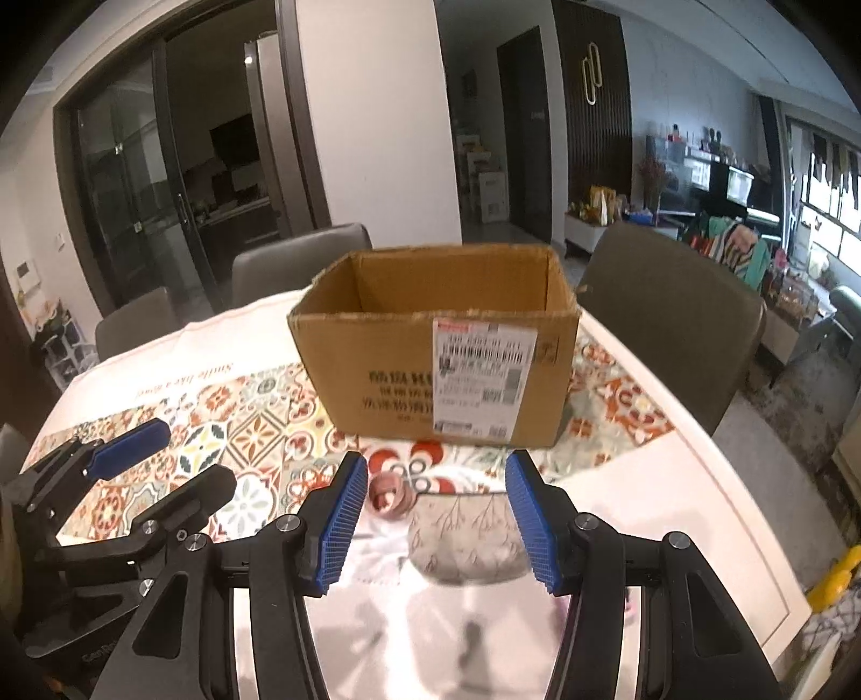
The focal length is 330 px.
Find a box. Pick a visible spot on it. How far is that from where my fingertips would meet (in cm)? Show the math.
Where the fingertips would meet: at (438, 462), depth ~ 12.9 cm
Box: at (450, 343), depth ~ 23.8 cm
Ahead = object depth - fingertip depth = 23.8 - 12.9 = 10.9 cm
Right of the fingertips ~ 0.9 cm
Down from the fingertips ~ -5.6 cm
Straight-line distance = sqrt(ahead**2 + right**2 + down**2) = sqrt(10.9**2 + 0.9**2 + (-5.6)**2) = 12.3 cm
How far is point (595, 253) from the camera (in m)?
0.541
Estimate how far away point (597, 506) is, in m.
0.247
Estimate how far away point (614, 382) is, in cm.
36.0
